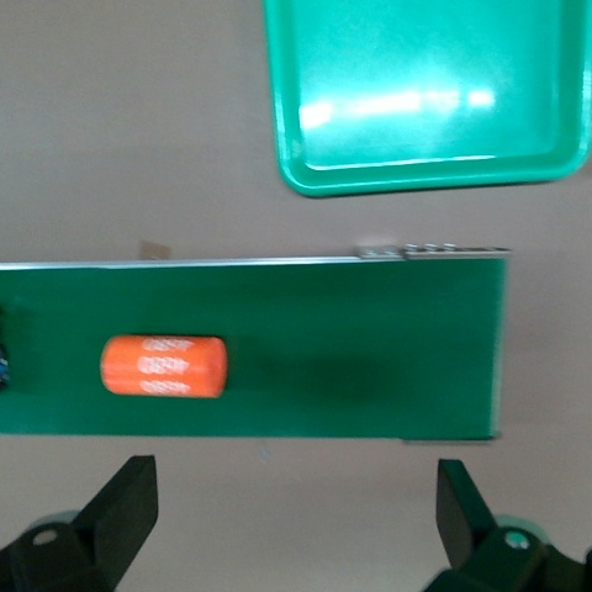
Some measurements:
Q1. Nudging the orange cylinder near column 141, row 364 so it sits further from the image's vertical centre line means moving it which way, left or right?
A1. Left.

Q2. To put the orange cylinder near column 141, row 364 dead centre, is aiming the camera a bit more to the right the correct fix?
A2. No.

